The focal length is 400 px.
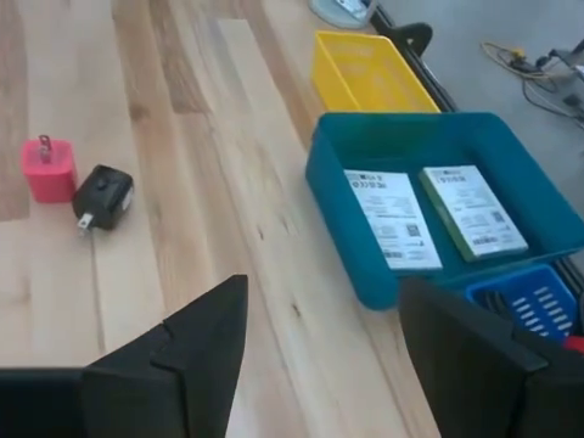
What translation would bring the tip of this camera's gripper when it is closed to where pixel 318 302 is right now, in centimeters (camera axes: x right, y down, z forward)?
(1.3, 5.3, 23.1)

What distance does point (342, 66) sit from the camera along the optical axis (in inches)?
20.65

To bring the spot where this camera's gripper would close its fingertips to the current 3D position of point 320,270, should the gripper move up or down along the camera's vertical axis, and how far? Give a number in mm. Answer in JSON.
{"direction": "down", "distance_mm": 28}

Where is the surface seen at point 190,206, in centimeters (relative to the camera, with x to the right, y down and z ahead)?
(-9.2, -1.1, 35.6)

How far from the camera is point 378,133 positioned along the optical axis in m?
0.424

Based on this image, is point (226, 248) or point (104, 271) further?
point (226, 248)

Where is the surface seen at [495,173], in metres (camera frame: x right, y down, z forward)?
(0.250, -0.056, 0.484)

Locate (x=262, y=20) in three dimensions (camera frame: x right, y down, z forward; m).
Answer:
(-0.043, -0.287, 0.567)

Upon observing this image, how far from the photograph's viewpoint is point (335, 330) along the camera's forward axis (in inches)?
13.03

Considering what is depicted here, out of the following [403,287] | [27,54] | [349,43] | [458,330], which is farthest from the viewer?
[349,43]

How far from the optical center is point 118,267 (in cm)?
30.5

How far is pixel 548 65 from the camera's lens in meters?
2.975

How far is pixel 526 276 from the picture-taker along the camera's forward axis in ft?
1.148

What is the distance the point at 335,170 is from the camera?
350 millimetres

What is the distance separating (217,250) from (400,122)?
238 mm

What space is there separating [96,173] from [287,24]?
39.7cm

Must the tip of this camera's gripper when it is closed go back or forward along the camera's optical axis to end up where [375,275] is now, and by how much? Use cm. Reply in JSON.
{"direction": "forward", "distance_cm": 20.8}

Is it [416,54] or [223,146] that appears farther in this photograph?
[416,54]

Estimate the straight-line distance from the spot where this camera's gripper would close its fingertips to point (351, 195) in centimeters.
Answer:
22.9

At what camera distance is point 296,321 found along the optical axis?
32.5cm

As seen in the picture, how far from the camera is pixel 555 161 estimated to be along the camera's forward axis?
7.611 ft

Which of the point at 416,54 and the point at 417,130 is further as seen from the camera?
the point at 416,54

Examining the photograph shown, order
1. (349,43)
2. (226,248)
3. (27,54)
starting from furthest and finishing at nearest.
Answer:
1. (349,43)
2. (27,54)
3. (226,248)

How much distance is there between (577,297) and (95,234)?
0.472 metres

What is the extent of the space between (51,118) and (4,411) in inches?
15.79

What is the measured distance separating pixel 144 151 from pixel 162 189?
4.8 centimetres

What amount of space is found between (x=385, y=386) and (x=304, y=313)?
0.283 ft
